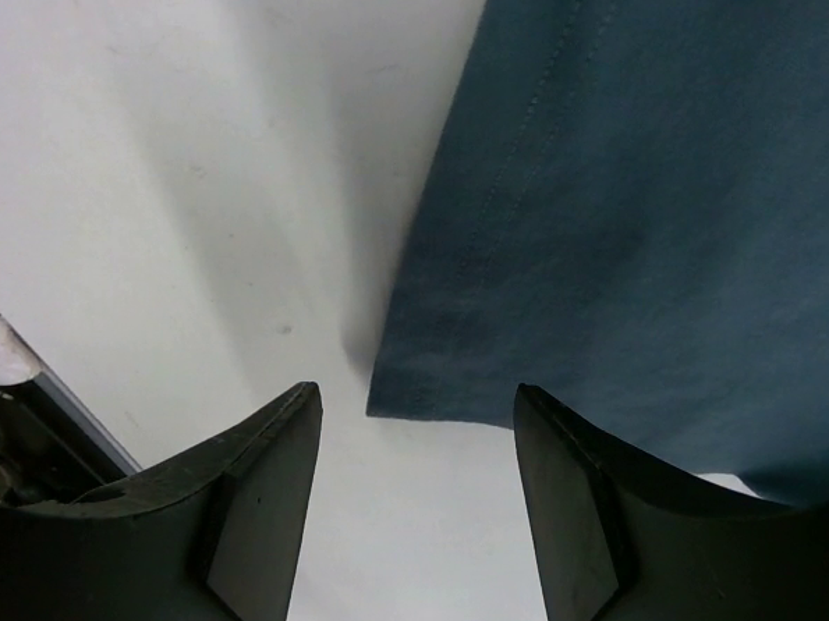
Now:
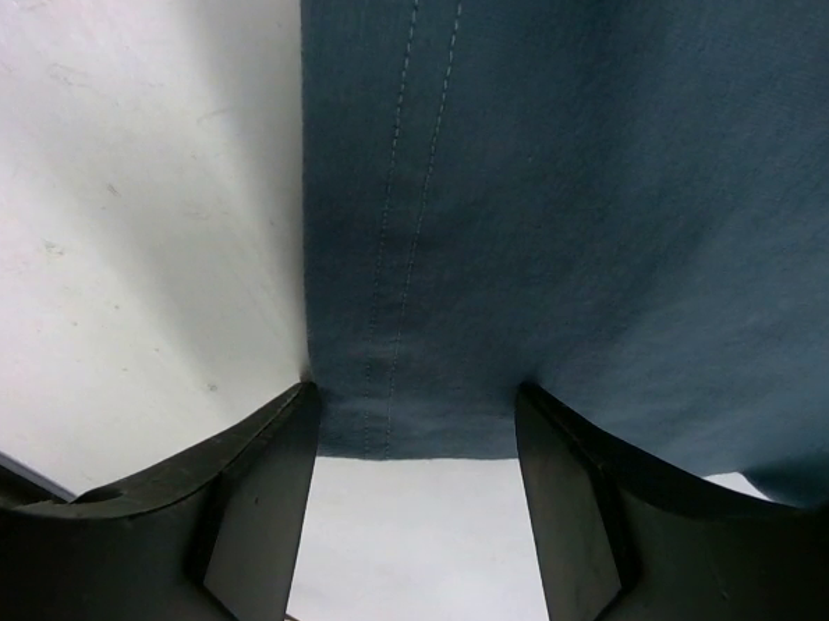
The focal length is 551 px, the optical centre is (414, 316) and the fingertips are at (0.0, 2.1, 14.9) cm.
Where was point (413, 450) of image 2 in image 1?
[455, 412]
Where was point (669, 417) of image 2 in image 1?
[688, 404]
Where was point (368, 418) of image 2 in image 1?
[421, 379]
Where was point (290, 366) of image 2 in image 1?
[363, 316]
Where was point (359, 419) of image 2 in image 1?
[413, 379]
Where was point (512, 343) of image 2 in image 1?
[570, 311]
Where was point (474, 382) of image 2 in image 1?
[527, 346]
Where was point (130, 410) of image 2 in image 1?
[201, 344]
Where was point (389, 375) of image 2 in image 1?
[456, 330]
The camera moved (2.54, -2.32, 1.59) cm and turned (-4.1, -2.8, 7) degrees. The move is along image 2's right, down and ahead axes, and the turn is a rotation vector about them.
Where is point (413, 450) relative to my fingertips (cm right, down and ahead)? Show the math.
Same point in image 1: (455, 412)
Lens distortion: small
Without the rotation = (455, 412) rotated by (4.1, 2.8, -7) degrees = (491, 365)
Disparity in y = 365 - 450 = -85 px
Pixels from centre = 365 - 316 = 49 px
Depth = (focal length * move down - pixels from centre * move ahead) / disparity = (551 * (-2.32) - 49 * 1.59) / (-85) = (-1278.32 - 77.91) / (-85) = -1356.23 / (-85) = 16.0 cm
Right of the camera = (x - centre x) * depth / focal length = (413 - 414) * 16.0 / 551 = 0.0 cm
Down from the camera = (y - centre y) * depth / focal length = (450 - 316) * 16.0 / 551 = 3.9 cm
Offset = (right, down, depth) - fingertips = (0.0, 3.9, 16.0) - (0.0, 2.1, 14.9) = (0.0, 1.8, 1.1) cm
Between the fingers? no
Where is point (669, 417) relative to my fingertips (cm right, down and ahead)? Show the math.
Same point in image 1: (688, 404)
Lens distortion: small
Without the rotation = (688, 404) rotated by (4.1, 2.8, -7) degrees = (727, 330)
Disparity in y = 330 - 417 = -87 px
Pixels from centre = 330 - 316 = 14 px
Depth = (focal length * move down - pixels from centre * move ahead) / disparity = (551 * (-2.32) - 14 * 1.59) / (-87) = (-1278.32 - 22.26) / (-87) = -1300.58 / (-87) = 14.9 cm
Right of the camera = (x - centre x) * depth / focal length = (669 - 414) * 14.9 / 551 = 6.9 cm
Down from the camera = (y - centre y) * depth / focal length = (417 - 316) * 14.9 / 551 = 2.7 cm
Offset = (right, down, depth) - fingertips = (6.9, 2.7, 14.9) - (0.0, 2.1, 14.9) = (6.9, 0.6, 0.0) cm
Between the fingers? no
